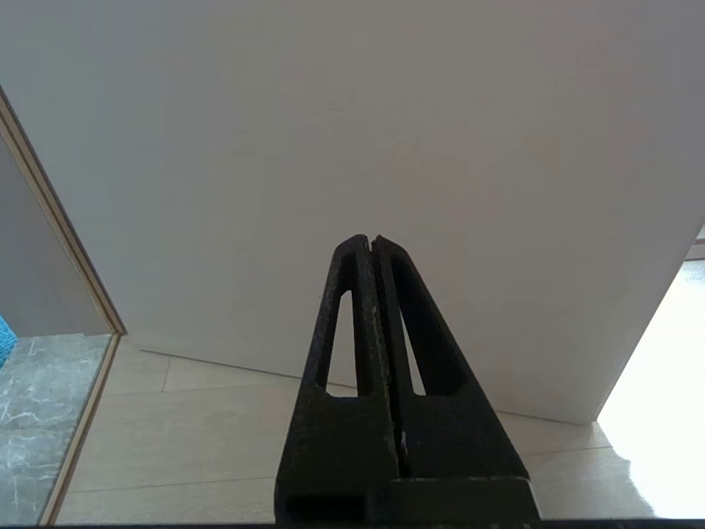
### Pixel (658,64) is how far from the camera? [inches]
Looks like 18.9 inches.

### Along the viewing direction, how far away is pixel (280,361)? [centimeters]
It's about 92.9 centimeters away.

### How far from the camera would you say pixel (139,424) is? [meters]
Roughly 0.884 meters.

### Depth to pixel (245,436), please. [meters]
0.867 meters or so.

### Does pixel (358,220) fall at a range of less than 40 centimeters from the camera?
no

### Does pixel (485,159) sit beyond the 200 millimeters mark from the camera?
yes

